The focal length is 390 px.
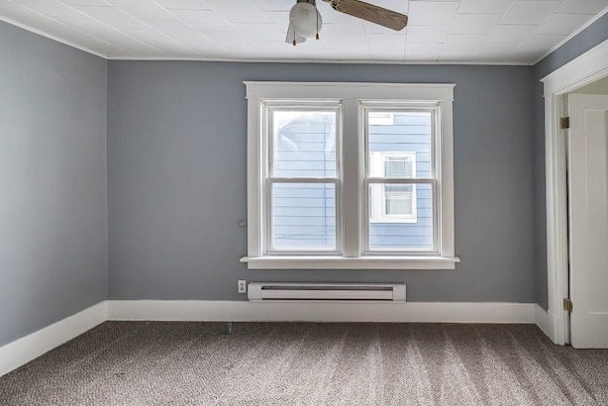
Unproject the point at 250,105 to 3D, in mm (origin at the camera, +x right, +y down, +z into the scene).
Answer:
(-498, -902, 3585)

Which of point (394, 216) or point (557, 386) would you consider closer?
point (557, 386)

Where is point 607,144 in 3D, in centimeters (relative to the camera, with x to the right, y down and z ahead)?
(235, -46, 297)

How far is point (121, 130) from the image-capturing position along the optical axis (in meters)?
3.63

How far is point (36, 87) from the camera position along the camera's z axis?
290 centimetres

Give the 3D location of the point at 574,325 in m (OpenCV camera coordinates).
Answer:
(2.13, 0.96, 3.02)

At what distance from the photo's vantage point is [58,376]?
262cm

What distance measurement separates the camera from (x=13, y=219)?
2.72 metres

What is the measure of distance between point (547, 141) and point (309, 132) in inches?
80.0

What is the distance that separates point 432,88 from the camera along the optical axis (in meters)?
3.54

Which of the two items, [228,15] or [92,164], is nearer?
[228,15]

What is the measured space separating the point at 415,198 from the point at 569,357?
5.60 ft

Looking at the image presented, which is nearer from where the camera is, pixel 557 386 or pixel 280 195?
pixel 557 386

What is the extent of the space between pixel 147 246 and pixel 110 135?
1.09 metres

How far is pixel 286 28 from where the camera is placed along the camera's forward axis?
2.83 metres

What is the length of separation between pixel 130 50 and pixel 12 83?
0.99m

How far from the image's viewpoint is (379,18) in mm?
2033

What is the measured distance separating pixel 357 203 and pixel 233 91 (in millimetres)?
1560

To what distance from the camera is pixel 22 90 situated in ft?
9.13

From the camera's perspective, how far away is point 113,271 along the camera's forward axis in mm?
3669

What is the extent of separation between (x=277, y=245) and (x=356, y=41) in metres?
1.93
